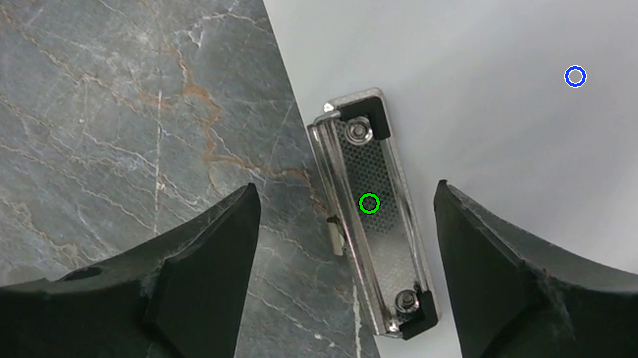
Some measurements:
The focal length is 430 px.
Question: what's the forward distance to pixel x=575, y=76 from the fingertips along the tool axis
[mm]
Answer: 37 mm

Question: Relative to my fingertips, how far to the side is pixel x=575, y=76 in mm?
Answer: right 85 mm

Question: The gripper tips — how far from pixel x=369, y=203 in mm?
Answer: 16 mm

